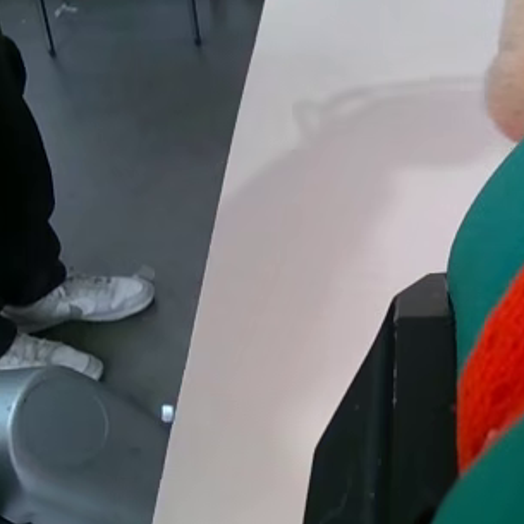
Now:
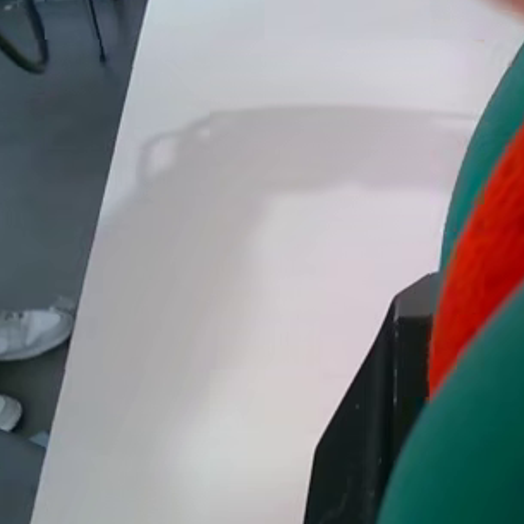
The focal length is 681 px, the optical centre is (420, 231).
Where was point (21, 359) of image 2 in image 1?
[106, 321]
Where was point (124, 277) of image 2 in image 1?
[239, 256]
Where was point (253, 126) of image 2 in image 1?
[360, 123]
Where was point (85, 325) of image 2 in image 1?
[203, 297]
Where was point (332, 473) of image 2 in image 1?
on the gripper
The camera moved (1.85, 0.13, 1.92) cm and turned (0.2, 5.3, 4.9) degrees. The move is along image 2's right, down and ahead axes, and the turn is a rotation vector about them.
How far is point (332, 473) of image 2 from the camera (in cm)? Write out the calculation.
In image 1: it moves with the camera, so can't triangulate
Estimated depth ≈ 7.4 cm
